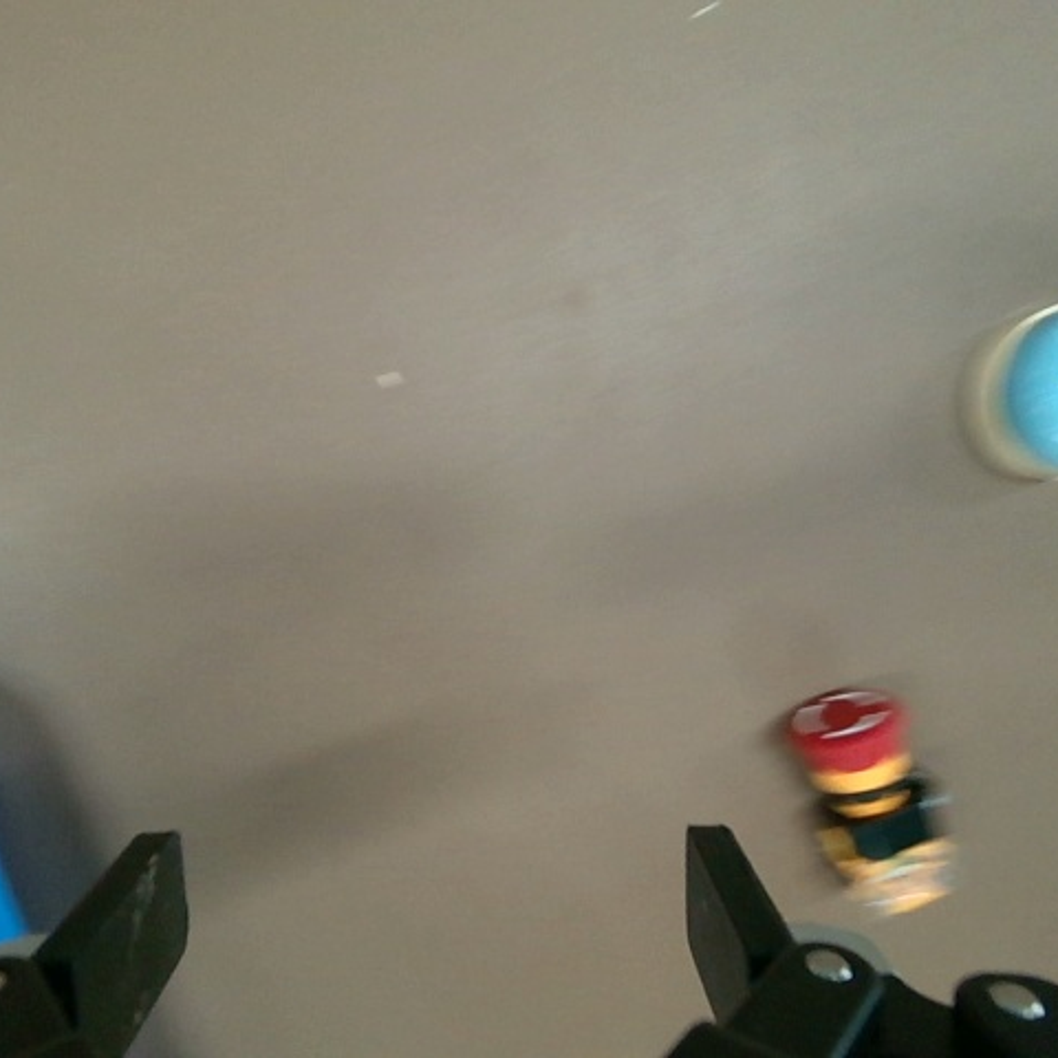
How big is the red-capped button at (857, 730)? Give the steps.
Actual size ~ 4.0 cm
Edge pixels: (787, 730), (904, 730)
Size in the image = 904 - 787 = 117 px
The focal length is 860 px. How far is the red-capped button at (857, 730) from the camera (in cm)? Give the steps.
Depth = focal length * actual size / size in the image = 860 * 4.0 / 117 = 29.4 cm
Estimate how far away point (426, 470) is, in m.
0.304
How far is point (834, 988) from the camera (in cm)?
9.9
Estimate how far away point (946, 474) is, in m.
0.322
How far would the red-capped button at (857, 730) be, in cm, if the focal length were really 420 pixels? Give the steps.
Depth = focal length * actual size / size in the image = 420 * 4.0 / 117 = 14.4 cm
